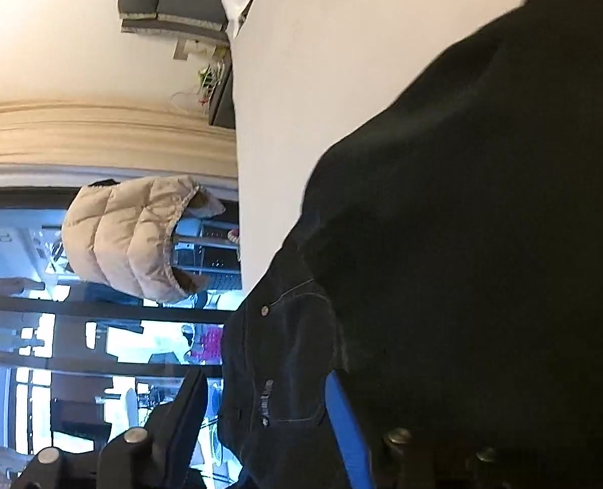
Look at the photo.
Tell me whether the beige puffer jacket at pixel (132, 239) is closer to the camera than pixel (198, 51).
yes
